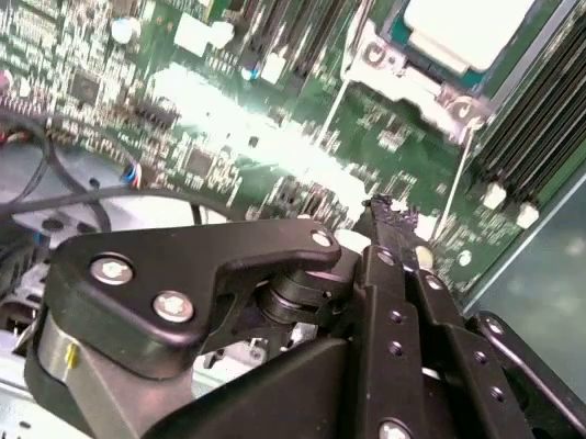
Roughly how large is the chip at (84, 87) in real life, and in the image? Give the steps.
Actual span ≈ 1.3 cm
Opposite edges: (81, 102), (88, 75)
Apparent span = √((88 − 81)² + (102 − 75)²) = 28 px
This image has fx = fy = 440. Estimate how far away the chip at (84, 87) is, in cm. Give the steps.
Depth = focal length × actual span / apparent span = 440 × 1.3 / 28 = 20.4 cm
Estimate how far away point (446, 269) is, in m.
0.246
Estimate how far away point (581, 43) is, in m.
0.183
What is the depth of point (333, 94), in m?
0.198
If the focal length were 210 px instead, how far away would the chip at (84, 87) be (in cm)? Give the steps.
Depth = focal length × actual span / apparent span = 210 × 1.3 / 28 = 9.8 cm
